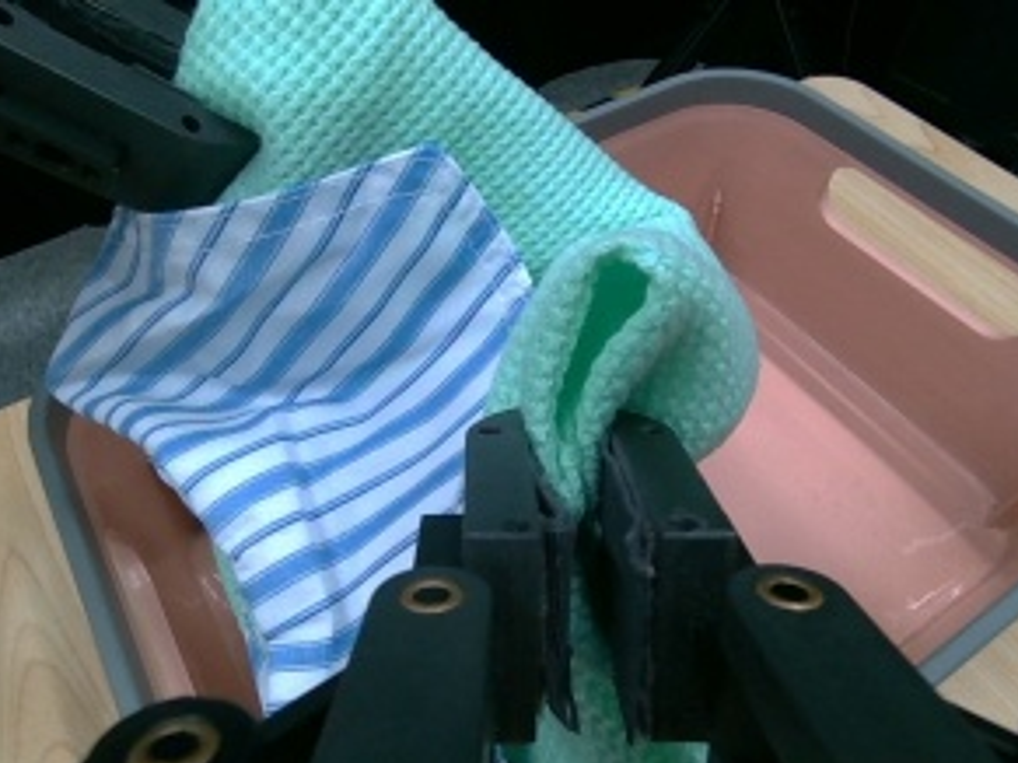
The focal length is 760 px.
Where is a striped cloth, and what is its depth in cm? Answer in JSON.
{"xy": [281, 344], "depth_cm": 12.8}
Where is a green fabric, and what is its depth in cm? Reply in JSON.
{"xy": [355, 78], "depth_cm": 12.1}
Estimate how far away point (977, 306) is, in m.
0.29
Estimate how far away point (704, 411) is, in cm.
10.2
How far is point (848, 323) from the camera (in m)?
0.29
